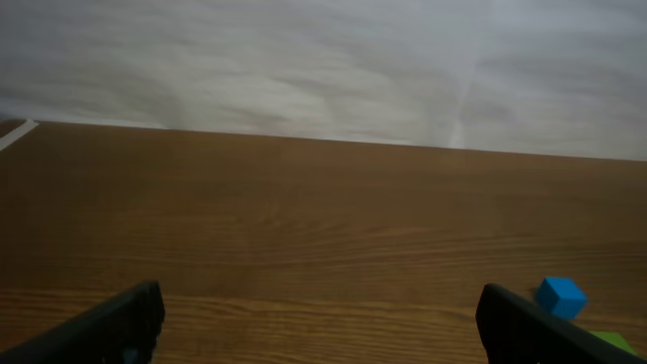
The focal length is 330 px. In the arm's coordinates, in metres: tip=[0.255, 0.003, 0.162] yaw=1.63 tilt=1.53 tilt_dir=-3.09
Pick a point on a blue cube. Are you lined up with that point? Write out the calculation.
Blue cube: at (560, 296)
Where the gripper would land if lowered vertically: below the image
Offset right in the image ≈ 0.226 m
Offset up in the image ≈ 0.156 m
Image right, in the arm's axes = (cos(yaw), sin(yaw)) = (cos(1.63), sin(1.63)) = (-0.059, 0.998)
Image up, in the arm's axes = (-sin(yaw), cos(yaw)) = (-0.998, -0.059)
Move = offset right × image right + offset up × image up = 0.226 × (-0.059, 0.998) + 0.156 × (-0.998, -0.059) = (-0.169, 0.216) m
Target = tip + move = (0.255, 0.003) + (-0.169, 0.216) = (0.086, 0.219) m
Length of the move = √((-0.169)² + 0.216²) = 0.274 m
Lined up (within 0.02 m)? 0.274 ≥ 0.02, so no
